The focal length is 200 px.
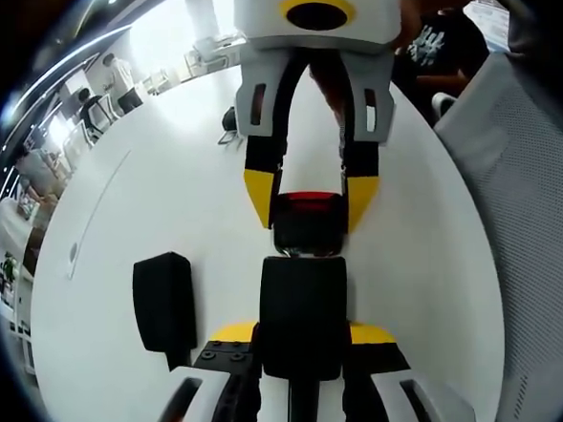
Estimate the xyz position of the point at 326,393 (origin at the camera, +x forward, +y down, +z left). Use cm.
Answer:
(8.6, 11.4, -2.5)

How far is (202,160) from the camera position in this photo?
8.94 inches

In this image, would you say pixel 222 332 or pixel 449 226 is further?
pixel 449 226

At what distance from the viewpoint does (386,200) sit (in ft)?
0.516

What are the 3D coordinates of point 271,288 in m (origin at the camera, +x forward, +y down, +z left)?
(0.104, 0.042, 0.006)

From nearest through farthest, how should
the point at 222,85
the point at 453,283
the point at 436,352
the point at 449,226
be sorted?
the point at 436,352, the point at 453,283, the point at 449,226, the point at 222,85

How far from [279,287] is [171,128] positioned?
0.346 m

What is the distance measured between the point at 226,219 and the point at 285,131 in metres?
0.089

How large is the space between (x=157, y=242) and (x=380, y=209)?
0.684 ft

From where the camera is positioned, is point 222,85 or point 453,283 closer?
point 453,283

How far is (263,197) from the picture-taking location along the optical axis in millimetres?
141

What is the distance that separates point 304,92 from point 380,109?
0.783ft

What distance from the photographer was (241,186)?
190mm

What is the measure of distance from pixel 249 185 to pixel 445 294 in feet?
0.548

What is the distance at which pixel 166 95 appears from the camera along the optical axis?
0.482m

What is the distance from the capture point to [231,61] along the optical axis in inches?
78.35

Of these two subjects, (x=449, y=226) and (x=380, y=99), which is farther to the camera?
(x=449, y=226)

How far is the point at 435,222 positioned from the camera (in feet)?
0.451

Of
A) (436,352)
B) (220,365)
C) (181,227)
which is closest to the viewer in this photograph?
(220,365)

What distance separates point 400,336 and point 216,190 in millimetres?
200

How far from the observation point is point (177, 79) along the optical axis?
3.040 metres

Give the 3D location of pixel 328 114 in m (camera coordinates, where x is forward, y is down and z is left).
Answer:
(0.244, -0.131, -0.060)

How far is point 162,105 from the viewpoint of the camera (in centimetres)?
42.6
